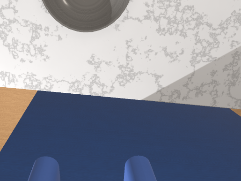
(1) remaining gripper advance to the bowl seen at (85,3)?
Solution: ~31.5 cm.
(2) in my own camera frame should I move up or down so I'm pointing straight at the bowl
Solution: Up.
